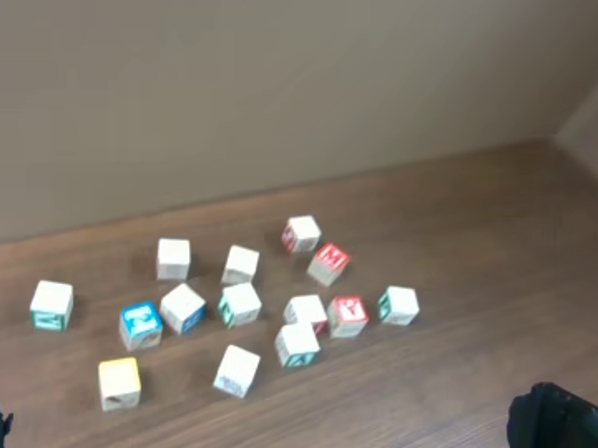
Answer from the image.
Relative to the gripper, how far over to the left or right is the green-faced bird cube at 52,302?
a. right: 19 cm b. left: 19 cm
b. left: 19 cm
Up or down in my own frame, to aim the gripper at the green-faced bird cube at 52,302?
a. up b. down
b. down
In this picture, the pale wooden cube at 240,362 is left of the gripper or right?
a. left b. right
a. left
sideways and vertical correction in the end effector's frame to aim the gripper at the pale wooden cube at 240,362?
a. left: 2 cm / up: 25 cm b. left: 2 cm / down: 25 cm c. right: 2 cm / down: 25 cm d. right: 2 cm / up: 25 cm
b. left: 2 cm / down: 25 cm
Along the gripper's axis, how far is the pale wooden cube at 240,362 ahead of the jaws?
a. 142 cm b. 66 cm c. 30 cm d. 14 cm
c. 30 cm
